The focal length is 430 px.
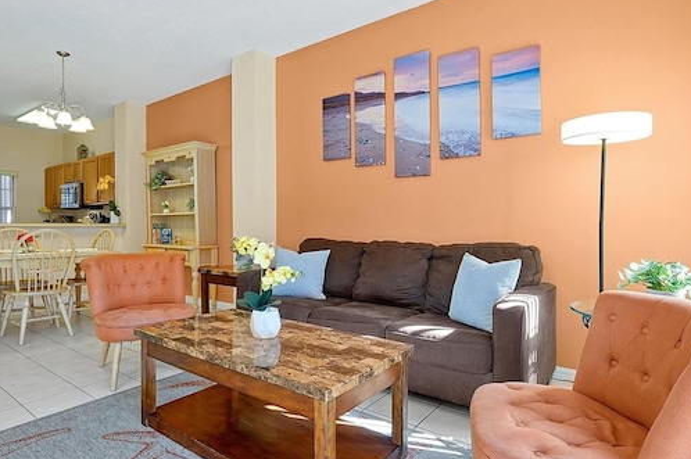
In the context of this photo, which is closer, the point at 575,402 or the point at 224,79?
the point at 575,402

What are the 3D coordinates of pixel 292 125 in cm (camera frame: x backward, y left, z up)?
(-429, 55, 105)

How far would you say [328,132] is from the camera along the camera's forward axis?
401 cm

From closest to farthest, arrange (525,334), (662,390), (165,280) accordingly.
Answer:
(662,390), (525,334), (165,280)

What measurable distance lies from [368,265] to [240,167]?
1882 millimetres

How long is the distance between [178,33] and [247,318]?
287 centimetres

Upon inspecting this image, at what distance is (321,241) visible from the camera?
12.3 ft

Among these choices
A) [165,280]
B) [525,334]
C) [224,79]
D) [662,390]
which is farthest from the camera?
[224,79]

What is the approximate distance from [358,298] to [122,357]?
192cm

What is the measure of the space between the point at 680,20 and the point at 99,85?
5.47 m

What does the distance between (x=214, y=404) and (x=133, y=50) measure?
3.59 metres

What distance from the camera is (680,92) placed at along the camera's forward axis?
2.63 meters

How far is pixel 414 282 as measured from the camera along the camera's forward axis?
3.05 m

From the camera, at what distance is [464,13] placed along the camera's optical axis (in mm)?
3329

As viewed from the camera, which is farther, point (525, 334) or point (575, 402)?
point (525, 334)

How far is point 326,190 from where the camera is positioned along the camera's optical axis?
404 cm

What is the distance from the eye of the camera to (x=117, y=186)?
5.84 meters

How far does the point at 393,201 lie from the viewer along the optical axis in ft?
12.0

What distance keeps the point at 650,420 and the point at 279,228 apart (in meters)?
3.49

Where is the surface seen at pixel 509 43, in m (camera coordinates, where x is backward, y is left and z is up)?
(-3.14, -1.14, 1.30)

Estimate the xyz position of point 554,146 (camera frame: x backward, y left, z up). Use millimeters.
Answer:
(-2988, -1370, 551)

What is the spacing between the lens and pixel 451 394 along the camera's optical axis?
93.1 inches
